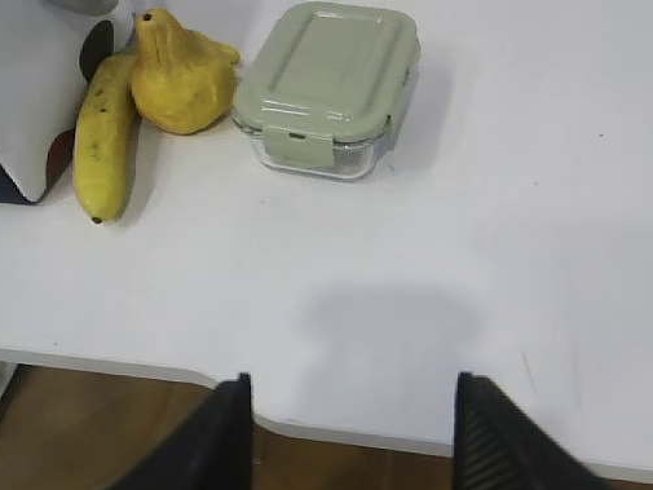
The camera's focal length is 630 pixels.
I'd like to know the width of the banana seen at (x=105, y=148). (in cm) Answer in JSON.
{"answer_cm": 3.7}
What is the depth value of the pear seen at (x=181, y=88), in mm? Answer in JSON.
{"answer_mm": 437}
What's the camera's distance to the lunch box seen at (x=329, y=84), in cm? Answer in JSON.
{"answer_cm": 40.9}
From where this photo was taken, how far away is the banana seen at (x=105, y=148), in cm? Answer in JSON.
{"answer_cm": 42.0}
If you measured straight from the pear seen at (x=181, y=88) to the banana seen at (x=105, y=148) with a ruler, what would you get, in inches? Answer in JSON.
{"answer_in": 2.6}
